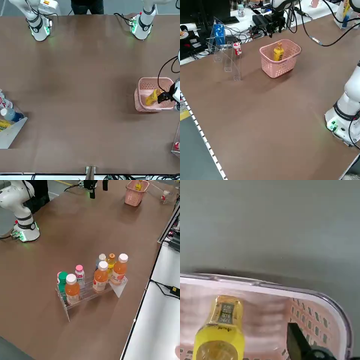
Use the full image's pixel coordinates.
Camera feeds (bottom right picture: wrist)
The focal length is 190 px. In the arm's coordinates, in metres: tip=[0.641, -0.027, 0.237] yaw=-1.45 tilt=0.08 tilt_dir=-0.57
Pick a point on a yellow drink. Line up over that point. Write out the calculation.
Yellow drink: pixel (220, 337)
Spot straight below the gripper: (234, 280)
Gap right in the picture ≈ -0.015 m
Gap up in the picture ≈ -0.039 m
Picture right, in the arm's axes = (cos(yaw), sin(yaw)) = (cos(-1.45), sin(-1.45)) = (0.121, -0.993)
Picture up, in the arm's axes = (-sin(yaw), cos(yaw)) = (0.993, 0.121)
Move = gap right * picture right + gap up * picture up = -0.015 * (0.121, -0.993) + (-0.039) * (0.993, 0.121) = (-0.041, 0.010) m
Goal = tip + move = (0.641, -0.027) + (-0.041, 0.010) = (0.600, -0.017) m
Length of the move = sqrt((-0.041)^2 + 0.010^2) = 0.042 m
Already lined up (within 0.02 m)? 0.042 >= 0.02, so no
